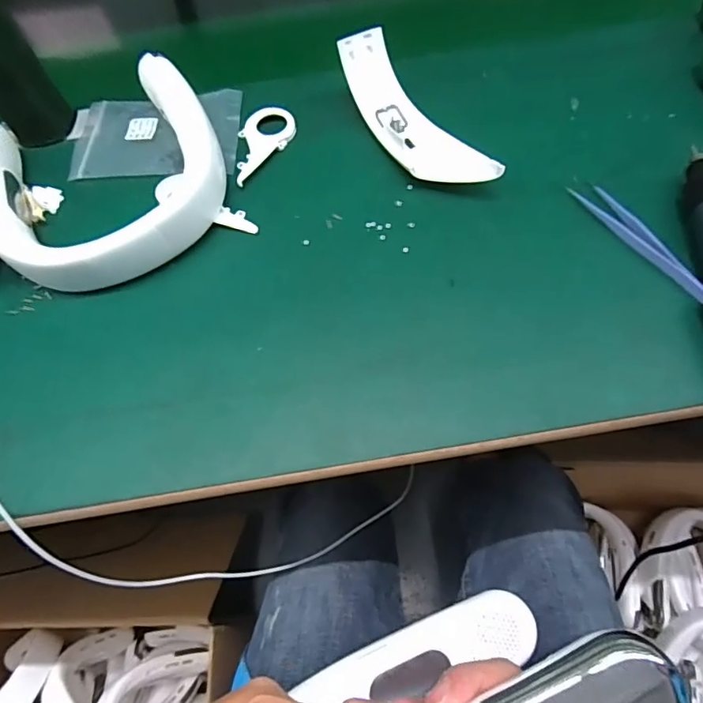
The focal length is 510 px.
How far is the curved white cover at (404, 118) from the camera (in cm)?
42.0
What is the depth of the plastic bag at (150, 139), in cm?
45.9
